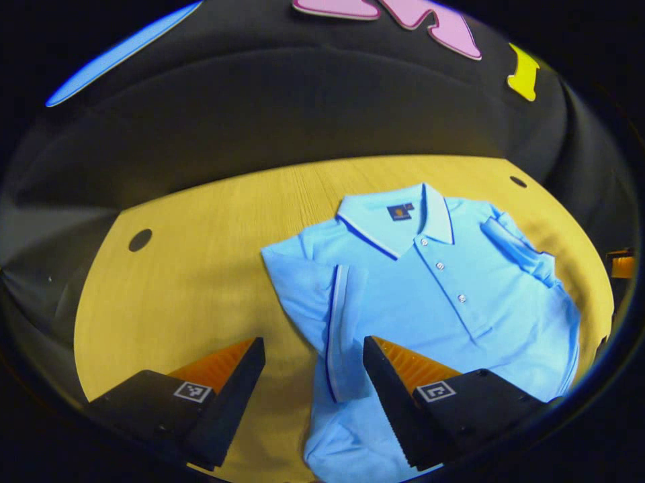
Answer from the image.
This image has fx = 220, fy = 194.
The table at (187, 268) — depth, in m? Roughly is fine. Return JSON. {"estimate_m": 0.23}
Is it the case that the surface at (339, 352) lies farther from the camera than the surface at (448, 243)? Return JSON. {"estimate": false}
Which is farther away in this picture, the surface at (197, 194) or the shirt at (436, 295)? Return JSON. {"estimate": "surface at (197, 194)"}
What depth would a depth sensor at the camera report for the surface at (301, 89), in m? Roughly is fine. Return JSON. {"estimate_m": 0.22}
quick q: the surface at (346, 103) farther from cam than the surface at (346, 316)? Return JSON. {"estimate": true}
